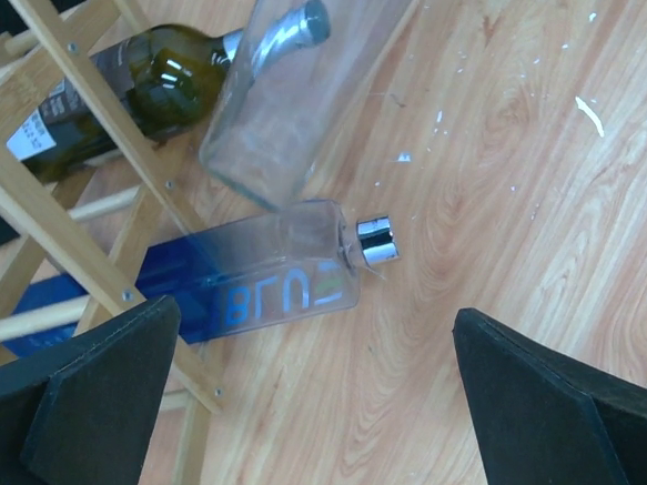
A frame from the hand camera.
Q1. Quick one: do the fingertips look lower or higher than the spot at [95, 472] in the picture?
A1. higher

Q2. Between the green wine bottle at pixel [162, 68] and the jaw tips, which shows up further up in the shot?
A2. the green wine bottle at pixel [162, 68]

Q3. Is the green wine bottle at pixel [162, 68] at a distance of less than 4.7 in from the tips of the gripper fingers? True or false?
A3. false

